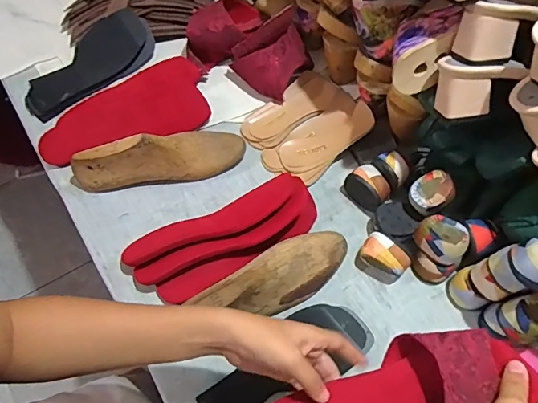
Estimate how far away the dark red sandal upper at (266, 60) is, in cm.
72.1
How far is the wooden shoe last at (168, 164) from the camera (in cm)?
64.6
